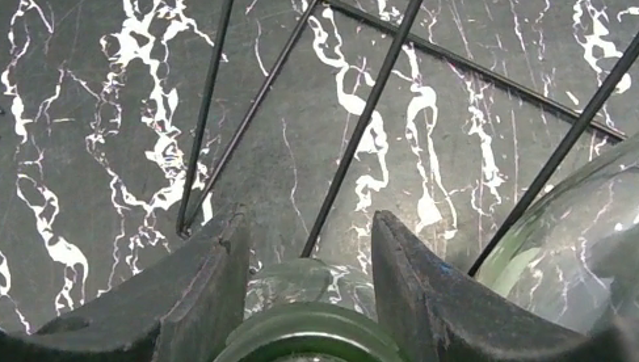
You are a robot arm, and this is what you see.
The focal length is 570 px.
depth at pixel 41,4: 420 millimeters
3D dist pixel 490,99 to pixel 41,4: 337 millimeters
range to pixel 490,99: 380 millimeters
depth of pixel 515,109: 378 millimeters
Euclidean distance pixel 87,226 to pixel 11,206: 59 millimeters
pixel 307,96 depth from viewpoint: 391 millimeters
